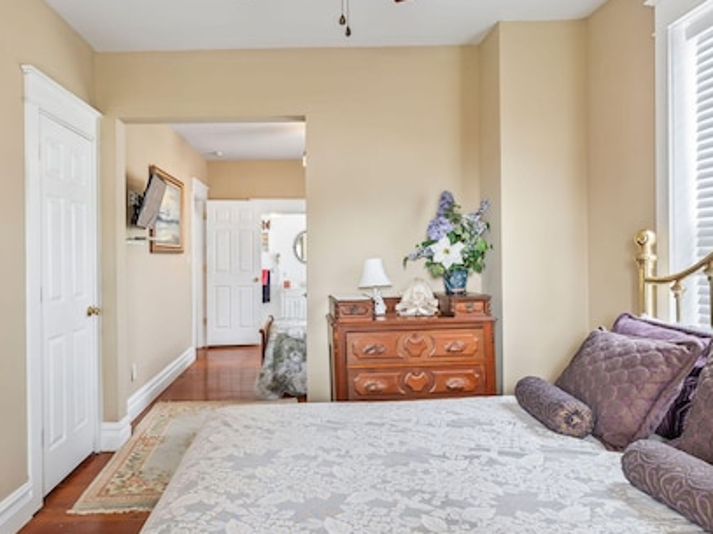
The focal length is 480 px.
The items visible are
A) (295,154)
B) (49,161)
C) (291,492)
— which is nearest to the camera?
(291,492)

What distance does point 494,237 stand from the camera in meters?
3.09

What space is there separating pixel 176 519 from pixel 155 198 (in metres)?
3.11

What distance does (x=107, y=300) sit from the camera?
3077mm

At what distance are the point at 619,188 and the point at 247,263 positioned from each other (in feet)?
15.1

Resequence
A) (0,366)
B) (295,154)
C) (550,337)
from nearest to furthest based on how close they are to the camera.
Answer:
(0,366), (550,337), (295,154)

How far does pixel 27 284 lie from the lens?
221 centimetres

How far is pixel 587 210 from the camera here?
9.91 ft

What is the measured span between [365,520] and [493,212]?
7.61ft

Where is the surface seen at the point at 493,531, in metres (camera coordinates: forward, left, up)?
(1.12, -0.29, -0.58)

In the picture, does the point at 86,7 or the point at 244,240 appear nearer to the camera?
the point at 86,7

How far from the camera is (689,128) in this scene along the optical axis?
227cm

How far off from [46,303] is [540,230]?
2.86m

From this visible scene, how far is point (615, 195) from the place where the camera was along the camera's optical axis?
276 centimetres

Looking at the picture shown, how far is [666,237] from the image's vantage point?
238cm

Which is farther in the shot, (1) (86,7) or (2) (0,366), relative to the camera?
(1) (86,7)

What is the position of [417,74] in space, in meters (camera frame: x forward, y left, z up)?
(3.23, -0.39, 1.29)

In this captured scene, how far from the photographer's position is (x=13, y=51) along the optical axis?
6.89 feet

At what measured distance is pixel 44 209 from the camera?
93.9 inches

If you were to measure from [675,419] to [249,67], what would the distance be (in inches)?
113

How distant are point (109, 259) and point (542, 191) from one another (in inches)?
110

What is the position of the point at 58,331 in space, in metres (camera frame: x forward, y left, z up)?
(2.54, 1.70, -0.37)

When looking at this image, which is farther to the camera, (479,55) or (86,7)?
(479,55)
